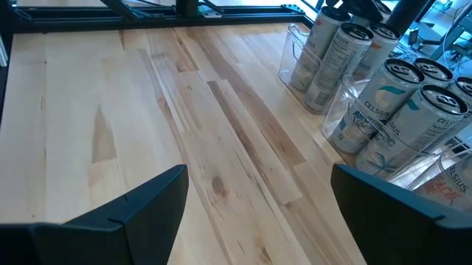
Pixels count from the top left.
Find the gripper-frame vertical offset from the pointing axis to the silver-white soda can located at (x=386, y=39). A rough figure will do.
0.06 meters up
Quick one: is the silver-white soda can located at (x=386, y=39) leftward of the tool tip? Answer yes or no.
No
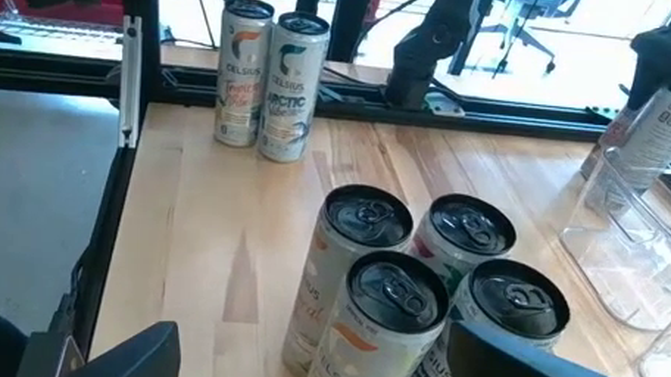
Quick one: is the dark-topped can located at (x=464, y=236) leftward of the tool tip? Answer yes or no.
No
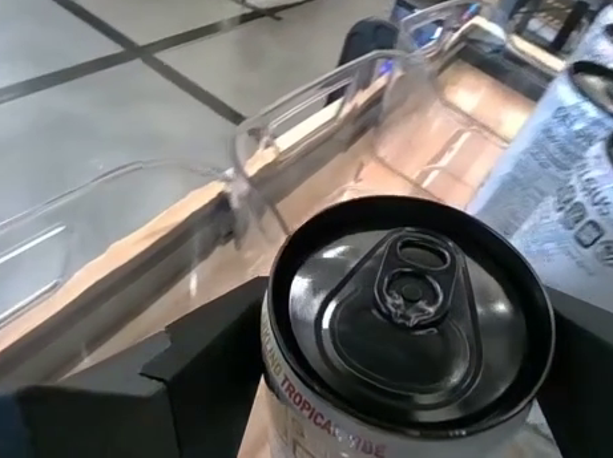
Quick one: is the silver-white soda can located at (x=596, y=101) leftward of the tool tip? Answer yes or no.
No
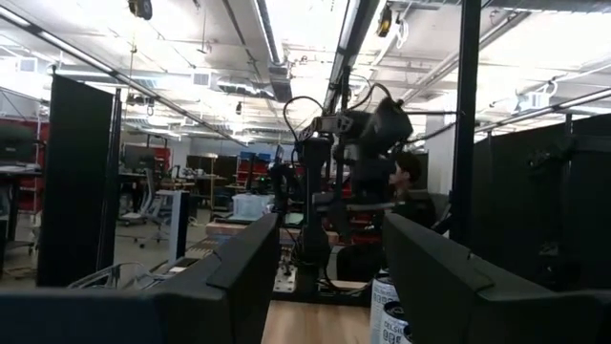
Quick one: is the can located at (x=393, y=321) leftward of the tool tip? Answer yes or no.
No
